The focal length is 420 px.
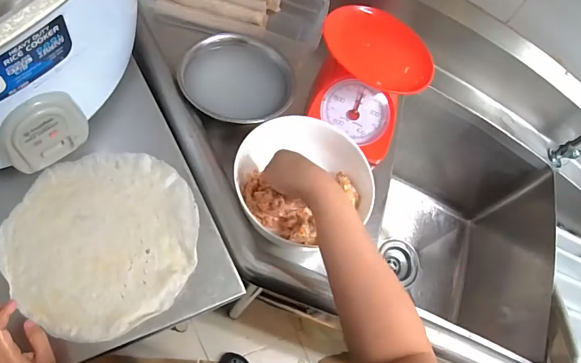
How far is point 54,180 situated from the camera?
0.486 m

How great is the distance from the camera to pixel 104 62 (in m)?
0.471

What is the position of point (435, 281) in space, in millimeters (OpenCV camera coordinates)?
(384, 235, 1017)

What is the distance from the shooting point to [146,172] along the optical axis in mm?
518

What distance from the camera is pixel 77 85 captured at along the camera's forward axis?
41.7cm

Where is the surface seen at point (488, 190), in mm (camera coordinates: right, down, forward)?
(529, -4, 1021)

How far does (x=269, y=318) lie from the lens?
1.277 m

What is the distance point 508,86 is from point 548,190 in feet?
0.790

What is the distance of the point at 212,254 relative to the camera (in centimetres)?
49.5

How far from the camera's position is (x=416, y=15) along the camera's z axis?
81.4 centimetres

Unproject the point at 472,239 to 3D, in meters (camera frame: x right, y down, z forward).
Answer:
(0.503, 0.128, 1.058)

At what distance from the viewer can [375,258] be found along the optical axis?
1.326ft

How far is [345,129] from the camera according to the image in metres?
0.658

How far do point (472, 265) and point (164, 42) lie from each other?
884mm
